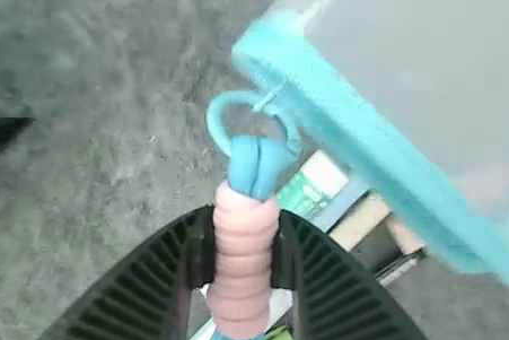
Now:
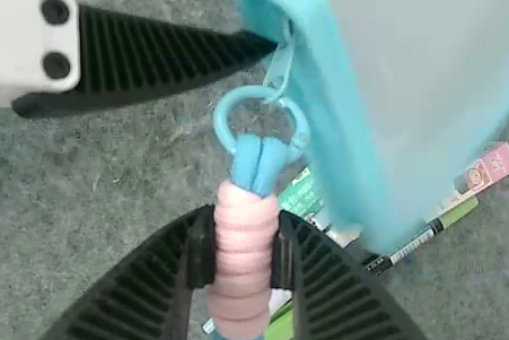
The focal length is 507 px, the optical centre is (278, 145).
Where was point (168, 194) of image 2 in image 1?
[117, 240]
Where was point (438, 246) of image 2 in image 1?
[424, 270]
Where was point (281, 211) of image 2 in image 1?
on the gripper
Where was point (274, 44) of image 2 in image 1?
moved
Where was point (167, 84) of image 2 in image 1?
moved
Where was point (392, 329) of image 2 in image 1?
on the gripper
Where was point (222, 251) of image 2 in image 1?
moved
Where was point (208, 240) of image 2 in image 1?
on the gripper
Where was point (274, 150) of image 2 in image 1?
moved
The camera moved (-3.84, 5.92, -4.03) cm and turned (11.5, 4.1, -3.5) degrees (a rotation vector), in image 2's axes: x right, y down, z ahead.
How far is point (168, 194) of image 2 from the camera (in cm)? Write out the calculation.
In image 1: (117, 240)
Lens distortion: small
Corrected for the turn = (117, 240) rotated by (-11.5, -4.1, 3.5) degrees = (56, 343)
Parallax in y = 343 - 194 = 149 px
Pixels from centre = 343 - 145 = 198 px
Depth = (focal length × move down - pixels from centre × move ahead) / parallax = (507 × 5.92 - 198 × (-4.03)) / 149 = (3001.44 - (-797.94)) / 149 = 3799.38 / 149 = 25.5 cm
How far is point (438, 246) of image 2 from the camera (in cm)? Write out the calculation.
In image 1: (424, 270)
Lens distortion: small
Corrected for the turn = (424, 270) rotated by (-11.5, -4.1, 3.5) degrees = (383, 390)
Parallax in y = 390 - 246 = 144 px
Pixels from centre = 390 - 145 = 245 px
Depth = (focal length × move down - pixels from centre × move ahead) / parallax = (507 × 5.92 - 245 × (-4.03)) / 144 = (3001.44 - (-987.35)) / 144 = 3988.79 / 144 = 27.7 cm
